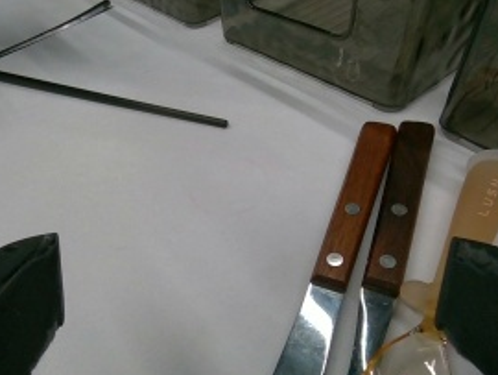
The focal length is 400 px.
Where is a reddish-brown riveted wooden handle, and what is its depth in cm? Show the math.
Location: (347, 233)
Endpoints: (338, 199), (370, 210)
Size in the image = √((370 - 338)² + (210 - 199)²) = 34 px
Physical size ≈ 1.3 cm
Depth = focal length · physical size / size in the image = 400 · 1.3 / 34 = 15.3 cm
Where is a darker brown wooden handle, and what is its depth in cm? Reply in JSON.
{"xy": [395, 226], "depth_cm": 15.5}
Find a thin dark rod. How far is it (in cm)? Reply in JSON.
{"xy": [102, 96], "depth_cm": 26.6}
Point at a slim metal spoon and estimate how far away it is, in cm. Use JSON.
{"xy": [50, 32], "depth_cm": 35.6}
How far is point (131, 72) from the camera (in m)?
0.285
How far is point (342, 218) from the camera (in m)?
0.161
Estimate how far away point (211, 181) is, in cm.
19.9
